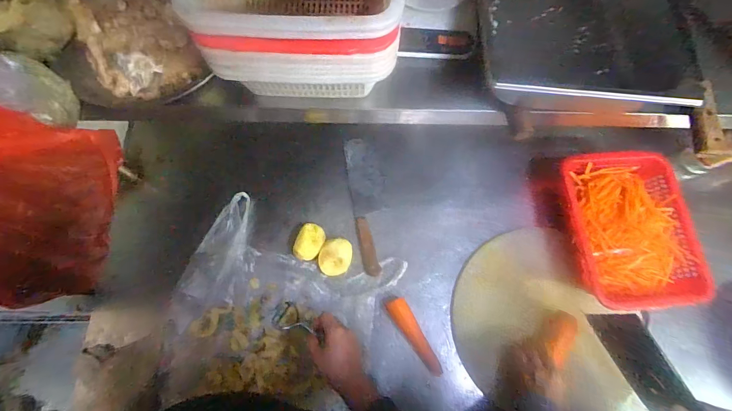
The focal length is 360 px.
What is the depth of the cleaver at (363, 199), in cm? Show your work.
Edges: (359, 138), (377, 276)
Real span ≈ 29.2 cm
Span in pixels = √((377 − 359)² + (276 − 138)²) = 139 px
Distance = focal length × real span / span in pixels = 360 × 29.2 / 139 = 75.6 cm
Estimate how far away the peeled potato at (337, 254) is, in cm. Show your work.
Edges: (335, 237), (335, 276)
Real span ≈ 7.7 cm
Span in pixels = 276 − 237 = 39 px
Distance = focal length × real span / span in pixels = 360 × 7.7 / 39 = 71.1 cm
